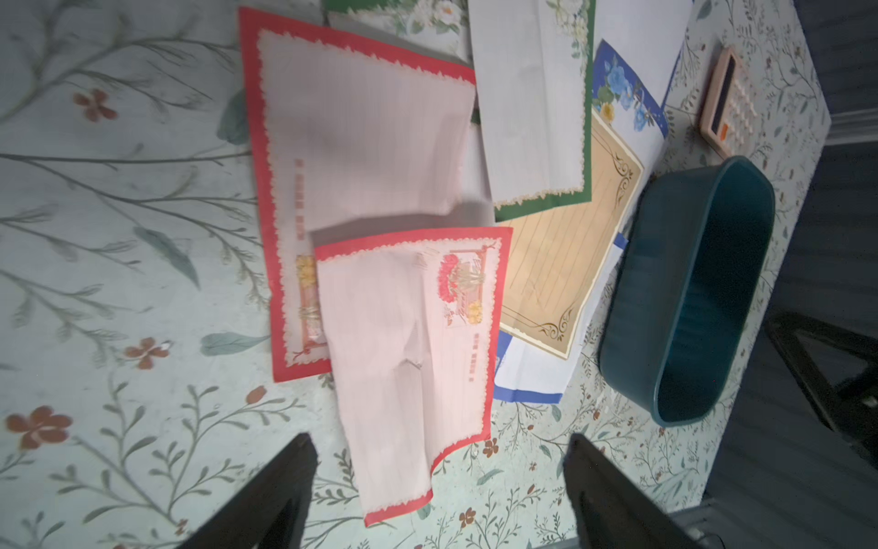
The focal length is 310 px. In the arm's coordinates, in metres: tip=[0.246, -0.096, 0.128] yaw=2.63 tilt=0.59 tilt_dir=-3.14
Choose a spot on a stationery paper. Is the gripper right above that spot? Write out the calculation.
Stationery paper: at (409, 288)
Spot straight below the gripper: (353, 339)
Offset right in the picture ≈ 0.035 m
Offset up in the picture ≈ 0.024 m
Picture right, in the arm's axes = (cos(yaw), sin(yaw)) = (cos(2.63), sin(2.63)) = (-0.872, 0.490)
Picture up, in the arm's axes = (-sin(yaw), cos(yaw)) = (-0.490, -0.872)
Move = offset right · picture right + offset up · picture up = 0.035 · (-0.872, 0.490) + 0.024 · (-0.490, -0.872) = (-0.042, -0.004) m
Goal = tip + move = (0.246, -0.096) + (-0.042, -0.004) = (0.204, -0.100) m
Length of the move = √((-0.042)² + (-0.004)²) = 0.042 m
Lined up (within 0.02 m)? 0.042 ≥ 0.02, so no
